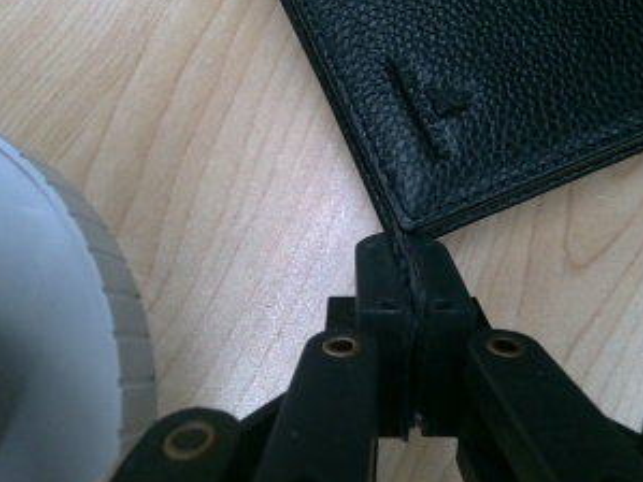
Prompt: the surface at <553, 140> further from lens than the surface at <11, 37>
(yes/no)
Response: no

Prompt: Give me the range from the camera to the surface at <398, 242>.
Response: 0.092 meters

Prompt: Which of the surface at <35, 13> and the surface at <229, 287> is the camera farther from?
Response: the surface at <35, 13>

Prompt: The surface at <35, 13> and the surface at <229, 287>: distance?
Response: 0.100 meters

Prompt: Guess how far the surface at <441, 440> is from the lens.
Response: 0.104 meters

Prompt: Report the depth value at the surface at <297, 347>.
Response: 0.111 meters

